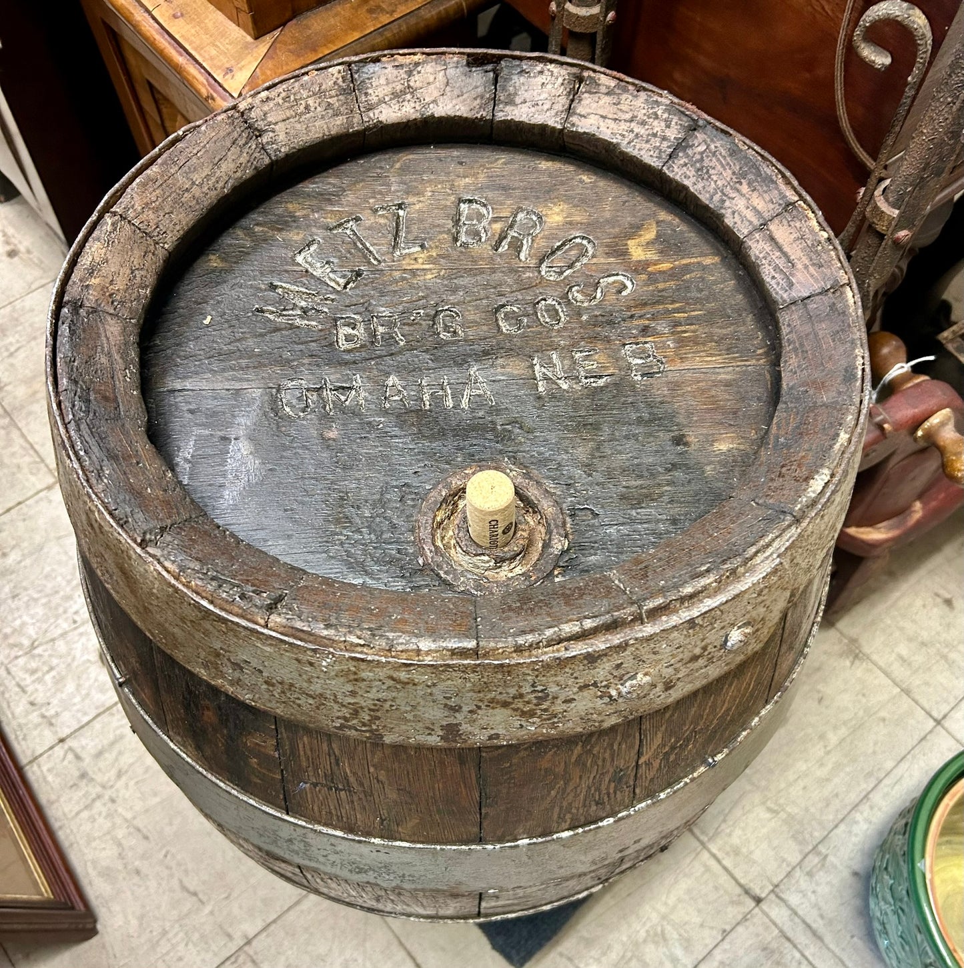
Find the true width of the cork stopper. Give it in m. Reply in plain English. Edge to edge, the cork stopper spans 0.022 m.
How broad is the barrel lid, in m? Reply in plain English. In reality, the barrel lid is 0.403 m wide.
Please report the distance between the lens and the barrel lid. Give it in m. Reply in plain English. From the viewpoint of this photo, the barrel lid is 0.772 m away.
